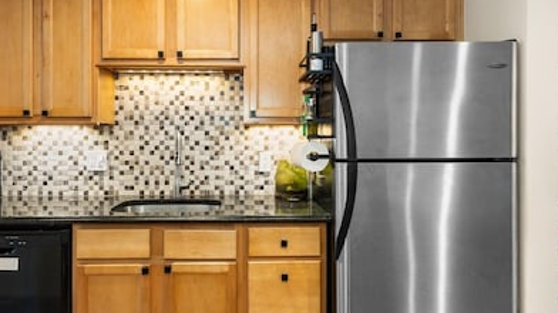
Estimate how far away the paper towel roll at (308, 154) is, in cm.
254.9
